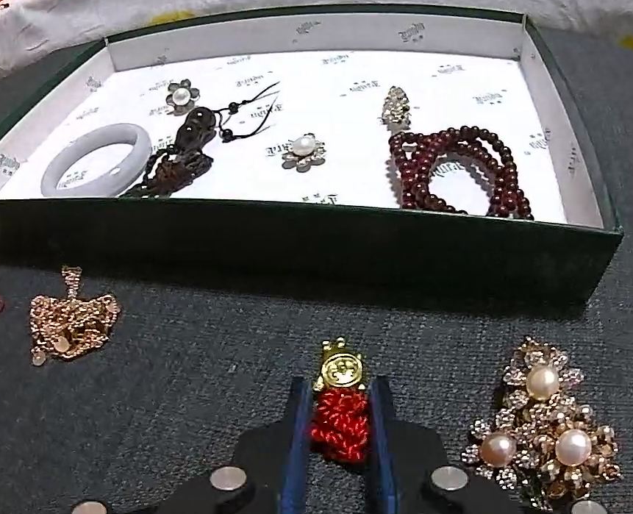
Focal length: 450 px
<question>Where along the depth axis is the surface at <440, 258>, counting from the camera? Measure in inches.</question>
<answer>Depth: 5.4 in.</answer>
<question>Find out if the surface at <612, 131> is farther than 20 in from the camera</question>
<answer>No</answer>
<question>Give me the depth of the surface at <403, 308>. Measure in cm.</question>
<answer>14.9 cm, roughly.</answer>
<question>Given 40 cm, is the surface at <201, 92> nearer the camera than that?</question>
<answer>Yes</answer>
